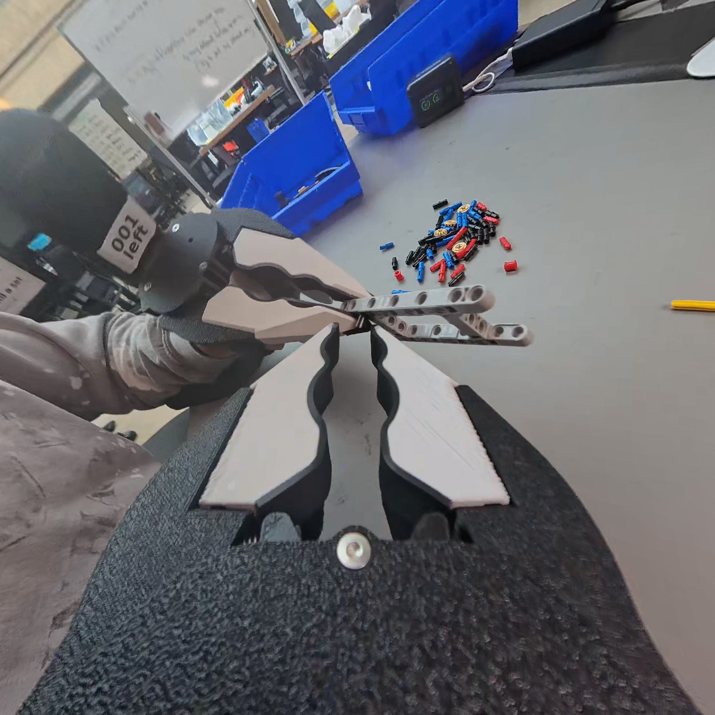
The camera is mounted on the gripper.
lens-to-spot at pixel column 665, row 257 distance:
7 inches
lens-to-spot at pixel column 91, row 32 distance:
62 inches
lens-to-spot at pixel column 129, row 422 distance:
65 inches
